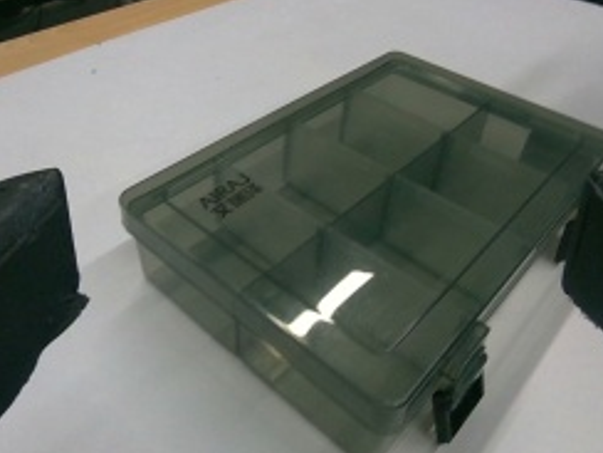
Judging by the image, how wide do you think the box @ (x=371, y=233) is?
5.4 inches
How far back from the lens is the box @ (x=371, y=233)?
9.8 inches
